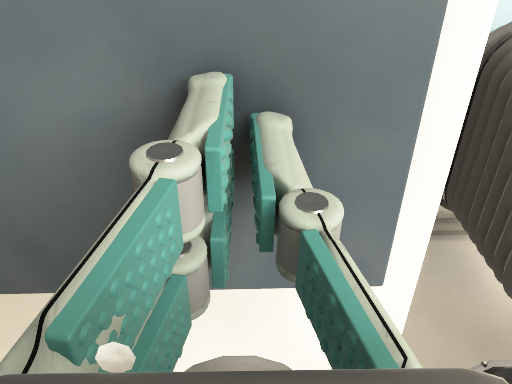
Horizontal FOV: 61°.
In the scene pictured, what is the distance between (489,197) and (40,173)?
2.812ft

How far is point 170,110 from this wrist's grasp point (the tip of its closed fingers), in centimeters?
3.0

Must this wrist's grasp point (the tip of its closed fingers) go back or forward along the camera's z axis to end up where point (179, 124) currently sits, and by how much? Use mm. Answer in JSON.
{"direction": "back", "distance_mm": 28}

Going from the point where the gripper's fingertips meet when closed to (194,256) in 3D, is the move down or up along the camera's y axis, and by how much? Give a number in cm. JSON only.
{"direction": "down", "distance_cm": 2.4}

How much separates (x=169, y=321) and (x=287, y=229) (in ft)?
0.10

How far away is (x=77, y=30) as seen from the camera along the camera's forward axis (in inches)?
4.96

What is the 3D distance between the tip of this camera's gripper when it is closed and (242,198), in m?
0.03

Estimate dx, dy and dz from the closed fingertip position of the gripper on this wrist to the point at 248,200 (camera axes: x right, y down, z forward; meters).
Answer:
(0.002, 0.012, 0.029)

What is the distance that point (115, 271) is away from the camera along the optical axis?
64 millimetres

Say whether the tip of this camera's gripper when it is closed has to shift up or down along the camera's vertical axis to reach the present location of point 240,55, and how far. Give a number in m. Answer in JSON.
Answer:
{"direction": "up", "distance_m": 0.032}

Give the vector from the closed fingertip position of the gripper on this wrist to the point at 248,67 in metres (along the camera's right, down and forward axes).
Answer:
(0.002, -0.029, 0.001)

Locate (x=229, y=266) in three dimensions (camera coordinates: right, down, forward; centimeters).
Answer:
(-1.1, 3.1, 18.1)

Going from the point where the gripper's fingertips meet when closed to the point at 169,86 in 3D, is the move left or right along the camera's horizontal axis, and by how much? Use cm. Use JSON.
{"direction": "left", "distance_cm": 2.3}

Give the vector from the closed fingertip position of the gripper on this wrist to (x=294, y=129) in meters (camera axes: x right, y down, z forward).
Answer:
(0.017, -0.012, 0.013)

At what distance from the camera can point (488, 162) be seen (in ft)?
2.73

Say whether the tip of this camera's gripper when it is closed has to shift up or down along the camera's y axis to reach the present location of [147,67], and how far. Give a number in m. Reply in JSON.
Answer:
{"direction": "up", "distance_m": 0.029}

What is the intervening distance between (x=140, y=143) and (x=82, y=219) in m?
0.04

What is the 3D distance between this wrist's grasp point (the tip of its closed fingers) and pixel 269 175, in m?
0.03

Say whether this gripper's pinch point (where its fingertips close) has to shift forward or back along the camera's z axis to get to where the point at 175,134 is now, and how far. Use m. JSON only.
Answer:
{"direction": "back", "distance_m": 0.032}

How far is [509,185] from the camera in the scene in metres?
0.77
